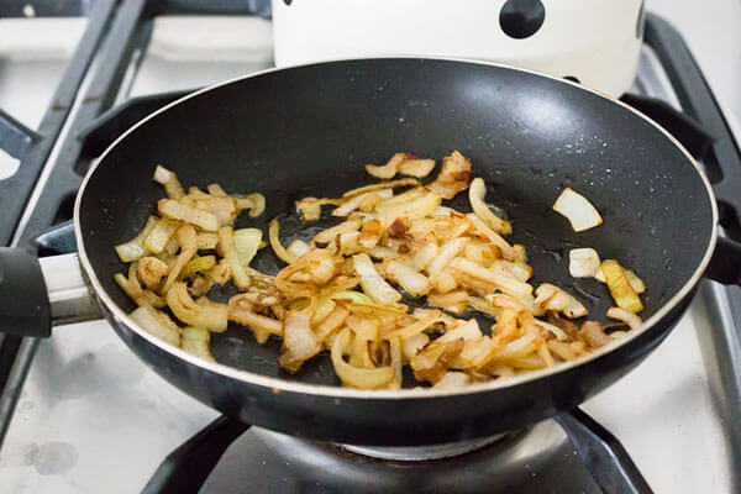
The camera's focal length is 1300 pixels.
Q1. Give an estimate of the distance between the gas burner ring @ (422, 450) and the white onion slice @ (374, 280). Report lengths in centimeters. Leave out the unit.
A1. 9.4

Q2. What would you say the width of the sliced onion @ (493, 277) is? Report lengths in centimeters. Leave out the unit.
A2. 0.8

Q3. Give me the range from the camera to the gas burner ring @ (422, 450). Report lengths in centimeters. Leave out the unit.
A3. 49.6

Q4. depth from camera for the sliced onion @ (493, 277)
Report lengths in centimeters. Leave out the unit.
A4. 55.8

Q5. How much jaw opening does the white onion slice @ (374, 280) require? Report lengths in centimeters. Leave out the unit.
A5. 1.0

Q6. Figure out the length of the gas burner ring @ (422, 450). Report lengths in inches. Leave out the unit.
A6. 2.6

